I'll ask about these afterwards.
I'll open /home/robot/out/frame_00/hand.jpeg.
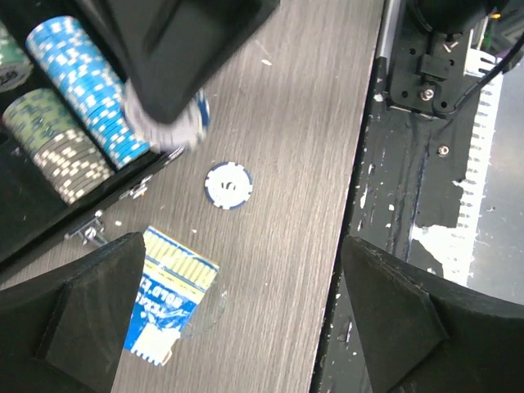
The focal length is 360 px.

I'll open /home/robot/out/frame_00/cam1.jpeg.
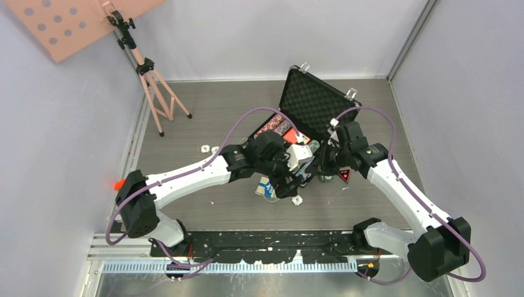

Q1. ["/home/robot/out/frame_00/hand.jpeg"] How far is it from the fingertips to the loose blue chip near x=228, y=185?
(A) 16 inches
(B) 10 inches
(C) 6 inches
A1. (C)

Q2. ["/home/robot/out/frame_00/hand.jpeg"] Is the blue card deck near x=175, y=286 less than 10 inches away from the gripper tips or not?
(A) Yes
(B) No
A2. (A)

